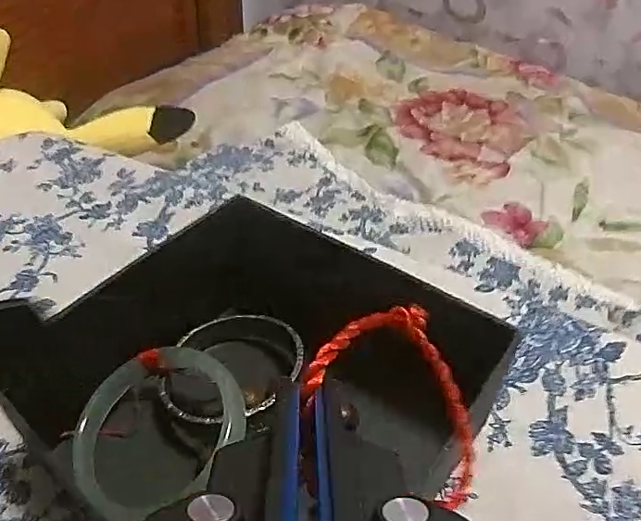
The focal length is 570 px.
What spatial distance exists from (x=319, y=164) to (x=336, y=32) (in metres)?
0.603

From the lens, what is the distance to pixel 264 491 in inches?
3.44

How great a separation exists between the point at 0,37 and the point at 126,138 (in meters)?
0.199

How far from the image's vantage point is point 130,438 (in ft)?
0.678

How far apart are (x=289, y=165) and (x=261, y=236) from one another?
1.666 ft

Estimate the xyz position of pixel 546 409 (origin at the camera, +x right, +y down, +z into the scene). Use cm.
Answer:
(9.4, 6.2, 22.0)

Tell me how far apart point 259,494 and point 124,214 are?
0.871 ft

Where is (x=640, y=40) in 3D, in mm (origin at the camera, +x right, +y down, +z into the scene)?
(1060, -722, 1569)

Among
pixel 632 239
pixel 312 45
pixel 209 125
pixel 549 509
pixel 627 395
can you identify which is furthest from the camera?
pixel 312 45

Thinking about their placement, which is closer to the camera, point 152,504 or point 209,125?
point 152,504

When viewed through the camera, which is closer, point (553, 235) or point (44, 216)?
point (44, 216)

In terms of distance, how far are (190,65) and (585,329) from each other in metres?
0.990

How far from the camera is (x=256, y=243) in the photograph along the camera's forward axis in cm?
23.1

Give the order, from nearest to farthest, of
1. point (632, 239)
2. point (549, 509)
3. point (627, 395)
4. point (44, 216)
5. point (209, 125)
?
point (549, 509)
point (627, 395)
point (44, 216)
point (632, 239)
point (209, 125)

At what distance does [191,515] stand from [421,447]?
0.479 ft

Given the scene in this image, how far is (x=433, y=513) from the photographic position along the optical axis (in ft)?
0.255

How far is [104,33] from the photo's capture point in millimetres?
1003

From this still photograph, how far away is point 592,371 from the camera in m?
0.234

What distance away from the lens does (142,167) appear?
13.98 inches

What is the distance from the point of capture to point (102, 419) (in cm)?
20.6

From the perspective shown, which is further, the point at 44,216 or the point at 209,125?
the point at 209,125

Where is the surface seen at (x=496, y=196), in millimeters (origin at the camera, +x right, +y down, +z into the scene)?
(262, -96, 820)

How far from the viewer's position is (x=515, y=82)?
112.8cm
